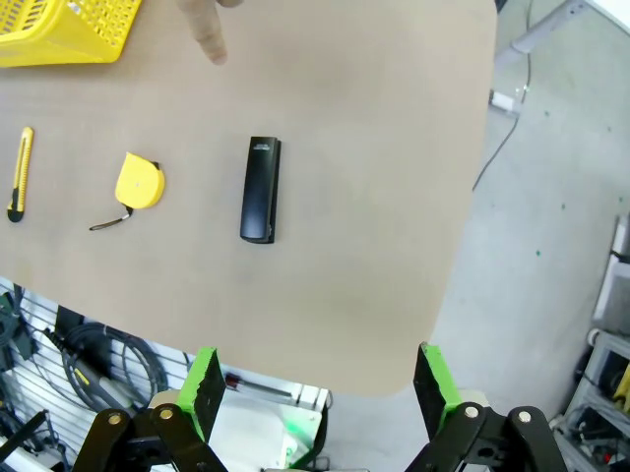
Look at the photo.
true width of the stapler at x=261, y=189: 3 centimetres
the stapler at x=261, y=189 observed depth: 36 centimetres
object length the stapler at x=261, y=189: 11 centimetres
